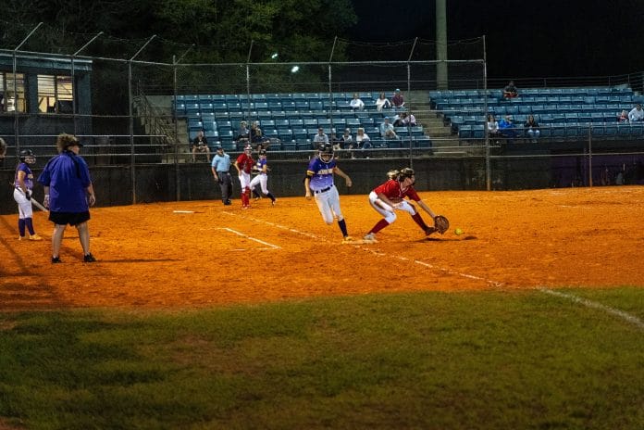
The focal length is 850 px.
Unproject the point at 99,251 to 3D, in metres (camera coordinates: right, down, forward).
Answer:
(-3.99, 0.65, 15.16)

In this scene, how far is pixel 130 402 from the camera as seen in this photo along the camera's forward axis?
5629 mm

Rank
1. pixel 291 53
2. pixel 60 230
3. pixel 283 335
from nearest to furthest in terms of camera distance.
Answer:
pixel 283 335 → pixel 60 230 → pixel 291 53

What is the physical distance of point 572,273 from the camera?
11.0 meters

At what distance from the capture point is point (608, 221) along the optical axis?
18.2 m

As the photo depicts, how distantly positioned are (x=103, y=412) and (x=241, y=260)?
26.5 feet

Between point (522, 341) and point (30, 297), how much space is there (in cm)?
622

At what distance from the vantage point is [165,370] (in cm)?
639

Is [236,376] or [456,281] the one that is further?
[456,281]

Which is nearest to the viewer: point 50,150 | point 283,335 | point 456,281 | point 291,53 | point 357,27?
point 283,335

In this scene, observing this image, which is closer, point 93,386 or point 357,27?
point 93,386

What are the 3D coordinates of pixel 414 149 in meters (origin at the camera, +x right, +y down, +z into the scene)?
(3.48, -2.46, 31.95)

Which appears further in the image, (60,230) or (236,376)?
(60,230)

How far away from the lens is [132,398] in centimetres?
570

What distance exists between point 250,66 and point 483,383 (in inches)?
1096

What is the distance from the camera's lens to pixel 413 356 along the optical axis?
6.57m

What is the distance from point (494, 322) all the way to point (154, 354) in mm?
3013

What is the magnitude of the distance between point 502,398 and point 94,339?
3713mm

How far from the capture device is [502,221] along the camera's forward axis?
18.9 m

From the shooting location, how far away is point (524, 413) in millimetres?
5207

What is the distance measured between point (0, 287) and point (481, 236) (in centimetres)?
871

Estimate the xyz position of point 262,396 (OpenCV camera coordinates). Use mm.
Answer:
(-403, 1223, 5719)

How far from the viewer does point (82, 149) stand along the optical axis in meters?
29.0
